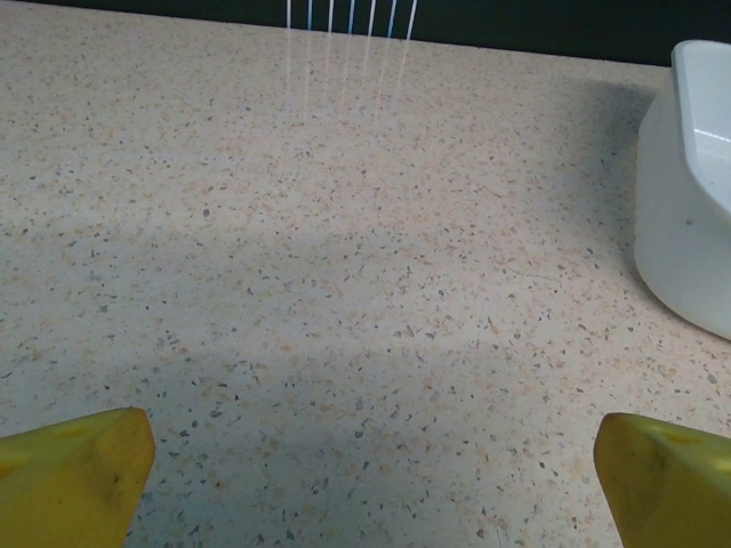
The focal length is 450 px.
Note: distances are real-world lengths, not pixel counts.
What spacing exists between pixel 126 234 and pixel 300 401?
0.395 feet

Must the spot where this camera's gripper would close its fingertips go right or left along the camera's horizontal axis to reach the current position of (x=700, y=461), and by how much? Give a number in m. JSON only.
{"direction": "right", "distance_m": 0.051}

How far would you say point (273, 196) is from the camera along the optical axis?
24.3cm

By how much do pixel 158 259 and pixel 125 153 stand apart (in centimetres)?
8.7

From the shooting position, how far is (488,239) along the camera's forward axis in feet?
0.801

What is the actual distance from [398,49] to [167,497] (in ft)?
1.243

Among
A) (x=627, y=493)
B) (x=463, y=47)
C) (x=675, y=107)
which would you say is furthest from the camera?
(x=463, y=47)

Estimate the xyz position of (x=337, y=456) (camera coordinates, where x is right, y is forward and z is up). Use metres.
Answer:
(-0.010, 0.158, -0.065)

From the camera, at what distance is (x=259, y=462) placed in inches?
6.04

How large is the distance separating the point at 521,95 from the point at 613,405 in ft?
0.892

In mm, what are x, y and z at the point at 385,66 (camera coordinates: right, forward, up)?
(17, 366, 171)

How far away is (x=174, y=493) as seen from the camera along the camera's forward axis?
0.471ft

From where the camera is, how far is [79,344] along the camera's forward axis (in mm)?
173

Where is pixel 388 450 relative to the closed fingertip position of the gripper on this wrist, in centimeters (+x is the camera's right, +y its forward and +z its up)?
(0.7, 6.9, -3.0)

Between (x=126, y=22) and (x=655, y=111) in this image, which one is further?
(x=126, y=22)

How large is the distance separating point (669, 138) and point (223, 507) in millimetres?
275

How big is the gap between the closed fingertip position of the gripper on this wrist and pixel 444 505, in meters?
0.079

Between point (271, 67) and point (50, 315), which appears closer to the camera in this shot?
point (50, 315)

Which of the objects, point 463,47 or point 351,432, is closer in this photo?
point 351,432

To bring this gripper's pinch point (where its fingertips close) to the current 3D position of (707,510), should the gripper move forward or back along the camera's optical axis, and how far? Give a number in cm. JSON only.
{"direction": "back", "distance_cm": 2.9}

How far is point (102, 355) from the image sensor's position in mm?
171

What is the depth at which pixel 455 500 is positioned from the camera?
15.4cm

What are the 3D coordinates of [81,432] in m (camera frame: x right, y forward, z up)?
(-0.051, 0.079, -0.028)

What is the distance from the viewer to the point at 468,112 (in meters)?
0.335

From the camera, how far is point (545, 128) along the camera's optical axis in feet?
1.099

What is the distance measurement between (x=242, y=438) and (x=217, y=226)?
110 mm

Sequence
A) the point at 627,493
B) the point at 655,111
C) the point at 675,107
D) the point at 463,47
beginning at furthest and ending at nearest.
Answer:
the point at 463,47
the point at 655,111
the point at 675,107
the point at 627,493
